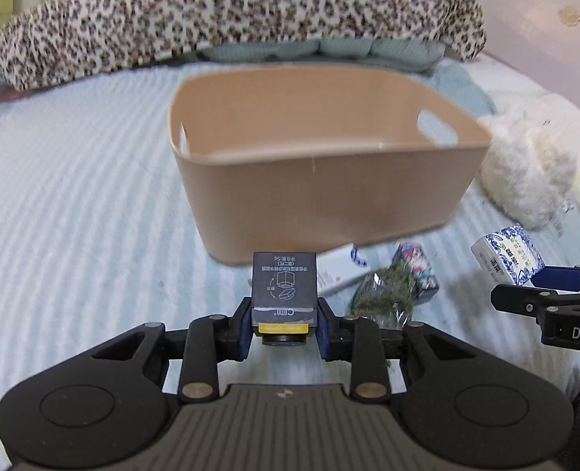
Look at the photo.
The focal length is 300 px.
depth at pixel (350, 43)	65 cm
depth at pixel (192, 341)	8 cm
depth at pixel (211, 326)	9 cm
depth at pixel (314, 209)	21 cm
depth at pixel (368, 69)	34 cm
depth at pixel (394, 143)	40 cm
